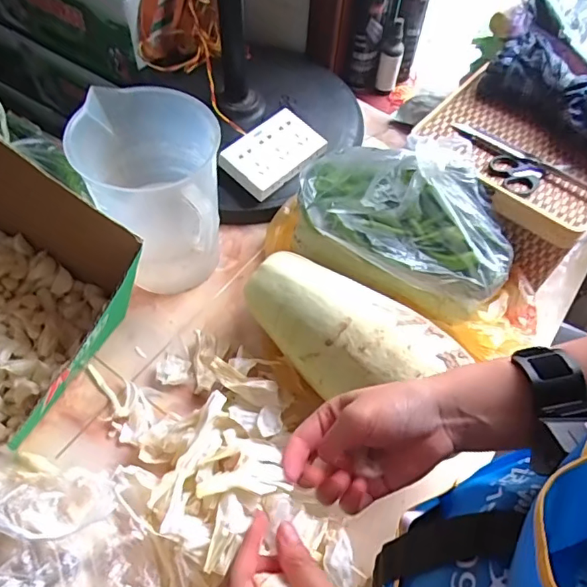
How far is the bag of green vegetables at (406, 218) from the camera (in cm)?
60.1
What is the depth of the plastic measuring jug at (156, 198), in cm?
63.3
